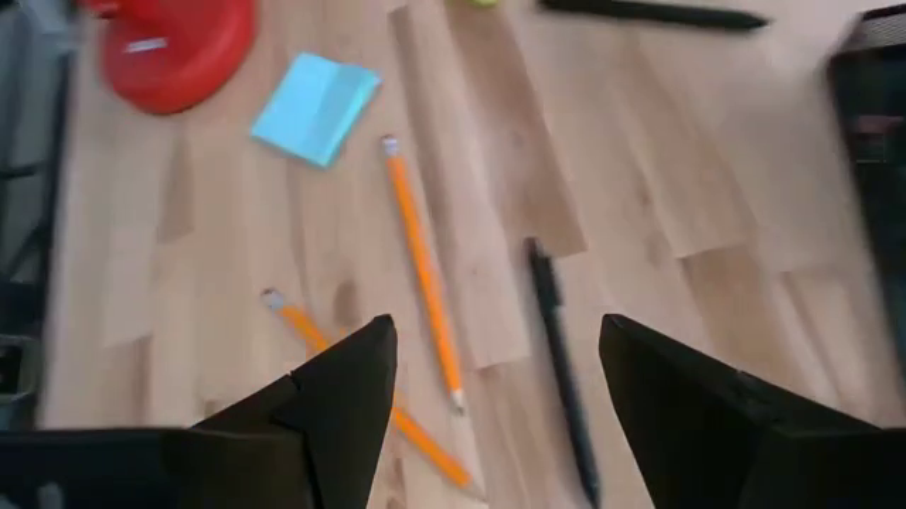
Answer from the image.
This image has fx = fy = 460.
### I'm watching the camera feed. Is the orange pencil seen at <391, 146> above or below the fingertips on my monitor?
The orange pencil seen at <391, 146> appears above the fingertips in the picture.

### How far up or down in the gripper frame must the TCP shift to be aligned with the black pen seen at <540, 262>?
You'd move 42 mm down.

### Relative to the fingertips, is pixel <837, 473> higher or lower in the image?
In the image, pixel <837, 473> appears lower than the fingertips.

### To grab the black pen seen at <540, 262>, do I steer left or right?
Should be right.

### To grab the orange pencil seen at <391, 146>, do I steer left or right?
Should be left.

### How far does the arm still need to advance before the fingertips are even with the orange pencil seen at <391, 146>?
227 mm in the pointing direction.

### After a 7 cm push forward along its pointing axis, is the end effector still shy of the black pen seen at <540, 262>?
yes

